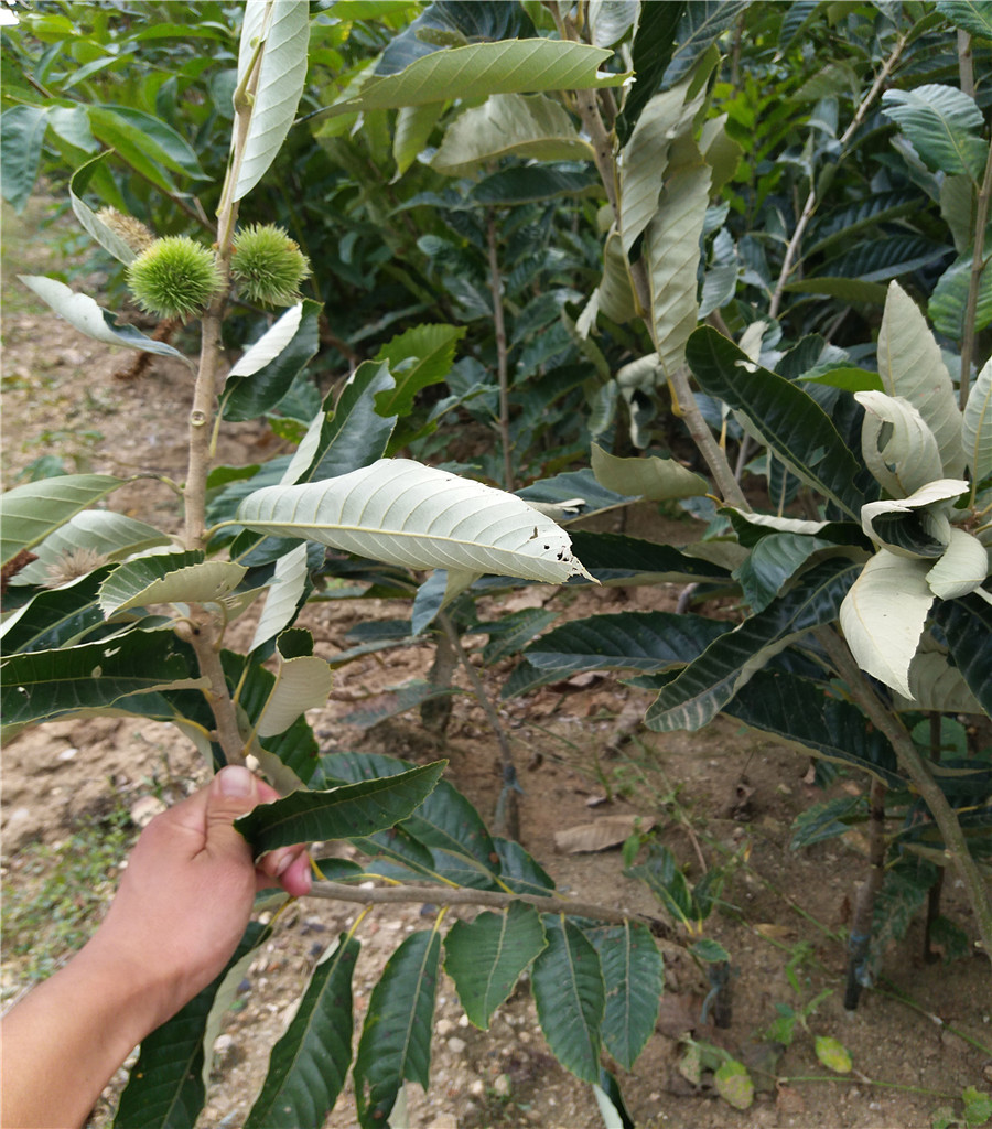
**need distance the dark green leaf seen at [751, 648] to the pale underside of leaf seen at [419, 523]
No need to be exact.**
216mm

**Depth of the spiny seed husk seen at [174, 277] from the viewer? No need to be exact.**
564mm

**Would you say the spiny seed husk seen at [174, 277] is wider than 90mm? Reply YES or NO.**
NO

